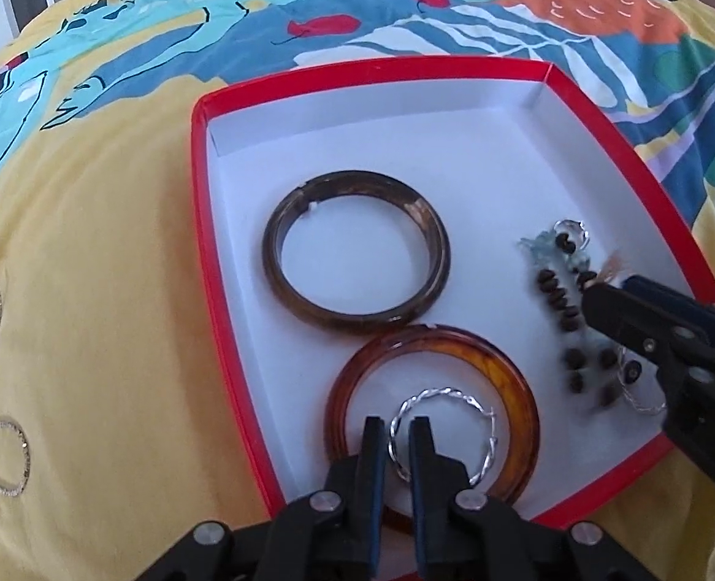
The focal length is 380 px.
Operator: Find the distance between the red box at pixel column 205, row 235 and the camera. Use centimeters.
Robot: It's roughly 11.9 centimeters from the lens.
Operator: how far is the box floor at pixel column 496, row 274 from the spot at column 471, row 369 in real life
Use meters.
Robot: 0.044 meters or so.
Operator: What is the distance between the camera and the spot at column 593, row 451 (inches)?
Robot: About 4.6 inches.
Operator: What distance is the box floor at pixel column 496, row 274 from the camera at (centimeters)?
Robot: 15.0 centimeters.
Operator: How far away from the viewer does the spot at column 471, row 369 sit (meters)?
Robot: Its depth is about 0.131 meters.
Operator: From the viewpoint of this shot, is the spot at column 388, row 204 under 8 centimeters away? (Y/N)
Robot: N
